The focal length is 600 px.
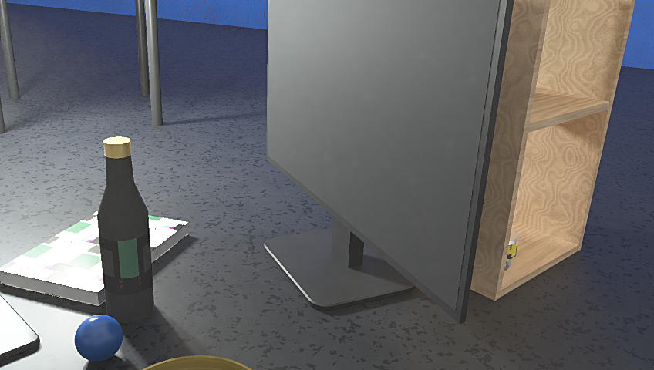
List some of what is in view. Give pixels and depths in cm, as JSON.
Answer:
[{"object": "monitor", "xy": [385, 142], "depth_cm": 74.0}, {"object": "book", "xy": [79, 260], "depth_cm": 85.5}, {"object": "ball", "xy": [98, 338], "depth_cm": 65.8}, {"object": "bottle", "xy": [124, 238], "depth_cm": 71.7}]

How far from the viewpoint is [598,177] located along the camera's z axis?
137.5 centimetres

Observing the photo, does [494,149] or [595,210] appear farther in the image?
[595,210]

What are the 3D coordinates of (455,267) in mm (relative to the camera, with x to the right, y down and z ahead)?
(138, 88, 641)

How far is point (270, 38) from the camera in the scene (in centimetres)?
104.2

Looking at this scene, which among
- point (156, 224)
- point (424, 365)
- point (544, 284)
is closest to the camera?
point (424, 365)

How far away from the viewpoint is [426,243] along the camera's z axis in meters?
0.685

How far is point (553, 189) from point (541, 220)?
63 mm

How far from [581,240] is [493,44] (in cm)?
57.8

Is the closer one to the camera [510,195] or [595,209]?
[510,195]

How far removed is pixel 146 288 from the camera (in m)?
0.758

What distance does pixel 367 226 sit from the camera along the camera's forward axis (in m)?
0.806

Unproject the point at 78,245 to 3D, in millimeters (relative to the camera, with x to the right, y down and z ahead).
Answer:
(-374, 91, 898)

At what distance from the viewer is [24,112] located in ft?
5.486

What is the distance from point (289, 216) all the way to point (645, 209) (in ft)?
2.363

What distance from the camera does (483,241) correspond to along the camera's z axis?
840 millimetres

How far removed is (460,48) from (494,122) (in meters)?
0.083

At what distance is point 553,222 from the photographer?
1.029 m
